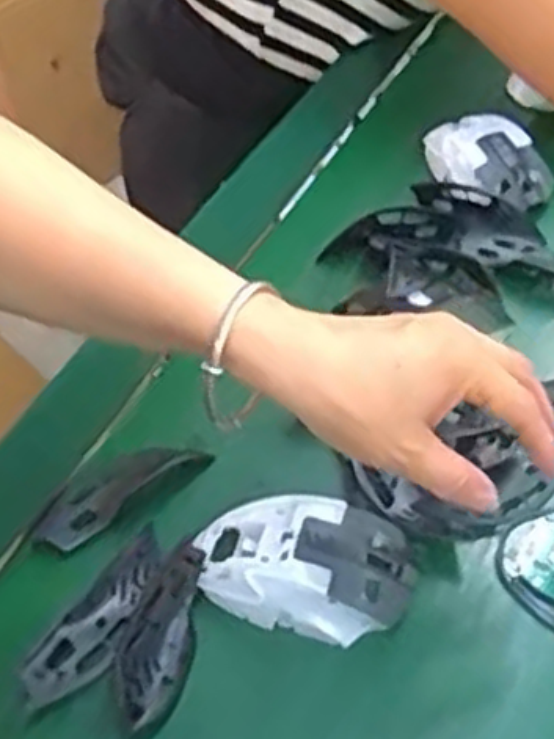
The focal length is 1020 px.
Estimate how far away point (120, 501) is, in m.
0.554
